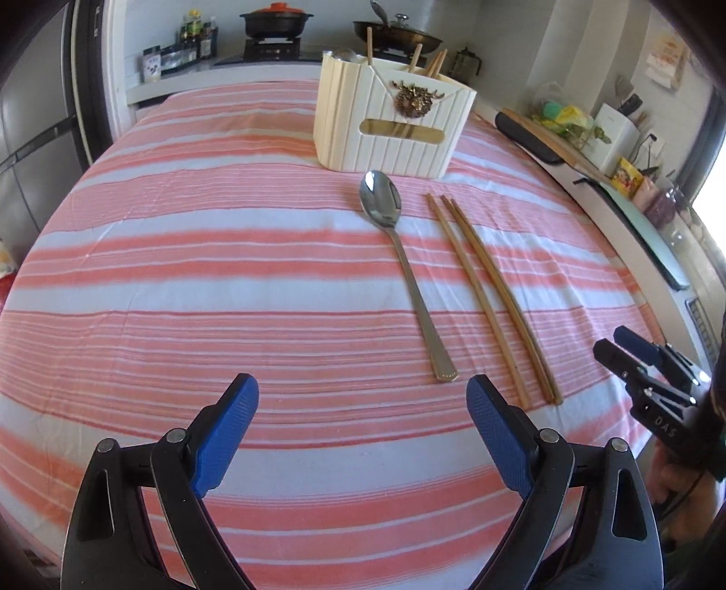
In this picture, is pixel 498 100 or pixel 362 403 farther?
pixel 498 100

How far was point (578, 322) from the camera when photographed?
0.22 m

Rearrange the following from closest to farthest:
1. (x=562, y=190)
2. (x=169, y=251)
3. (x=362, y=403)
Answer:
(x=362, y=403) < (x=169, y=251) < (x=562, y=190)

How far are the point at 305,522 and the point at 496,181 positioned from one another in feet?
1.47

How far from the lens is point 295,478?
4.56 inches

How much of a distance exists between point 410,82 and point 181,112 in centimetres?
45.3

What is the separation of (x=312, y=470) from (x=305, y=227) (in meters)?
0.18

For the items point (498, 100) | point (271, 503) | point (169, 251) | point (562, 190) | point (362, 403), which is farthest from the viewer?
point (498, 100)

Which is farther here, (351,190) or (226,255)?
(351,190)

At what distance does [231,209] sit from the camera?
0.22m

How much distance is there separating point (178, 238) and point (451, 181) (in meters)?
0.32

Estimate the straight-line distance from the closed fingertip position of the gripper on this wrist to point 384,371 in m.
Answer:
0.04

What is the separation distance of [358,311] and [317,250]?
60mm

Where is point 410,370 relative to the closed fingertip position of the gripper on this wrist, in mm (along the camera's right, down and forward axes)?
(31, 8, 34)

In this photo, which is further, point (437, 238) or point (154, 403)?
point (437, 238)

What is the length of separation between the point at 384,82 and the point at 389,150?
0.08 metres

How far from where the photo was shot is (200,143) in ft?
0.94

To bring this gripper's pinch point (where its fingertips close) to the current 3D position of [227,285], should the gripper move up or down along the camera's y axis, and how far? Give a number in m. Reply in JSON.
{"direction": "up", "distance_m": 0.045}

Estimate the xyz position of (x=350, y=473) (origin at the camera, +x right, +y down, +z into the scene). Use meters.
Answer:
(-0.005, 0.087, 0.122)

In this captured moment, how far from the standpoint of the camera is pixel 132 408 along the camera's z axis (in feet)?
0.37

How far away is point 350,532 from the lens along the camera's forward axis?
102mm

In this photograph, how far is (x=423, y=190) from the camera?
291 mm

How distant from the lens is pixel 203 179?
0.24m

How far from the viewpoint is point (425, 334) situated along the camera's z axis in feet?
0.59

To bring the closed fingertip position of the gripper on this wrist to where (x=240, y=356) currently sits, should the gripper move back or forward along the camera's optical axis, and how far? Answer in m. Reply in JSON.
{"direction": "forward", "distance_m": 0.019}

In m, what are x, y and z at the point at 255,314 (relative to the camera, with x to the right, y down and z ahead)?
(-0.066, 0.009, 0.167)

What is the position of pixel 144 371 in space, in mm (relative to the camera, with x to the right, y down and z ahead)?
(-130, 43, 127)
